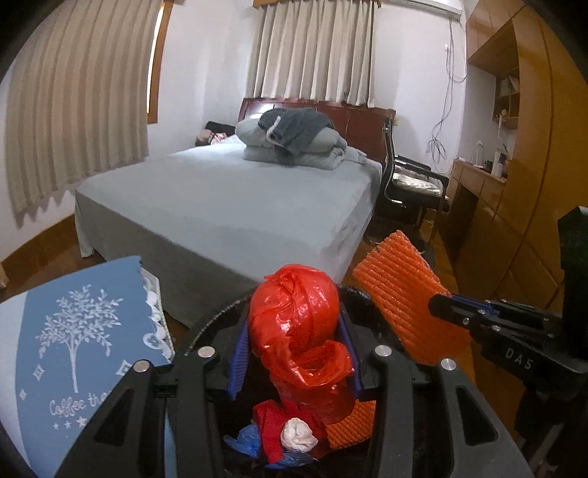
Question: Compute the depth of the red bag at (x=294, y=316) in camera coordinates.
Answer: Roughly 3.8 inches.

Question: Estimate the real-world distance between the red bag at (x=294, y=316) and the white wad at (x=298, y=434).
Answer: Roughly 10.2 inches.

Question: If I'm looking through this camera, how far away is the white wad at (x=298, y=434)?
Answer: Roughly 9.1 inches.

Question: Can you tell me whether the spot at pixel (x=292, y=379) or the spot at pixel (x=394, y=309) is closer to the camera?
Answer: The spot at pixel (x=292, y=379).

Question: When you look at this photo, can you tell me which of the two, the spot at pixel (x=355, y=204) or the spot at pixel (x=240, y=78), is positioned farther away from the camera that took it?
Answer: The spot at pixel (x=240, y=78).

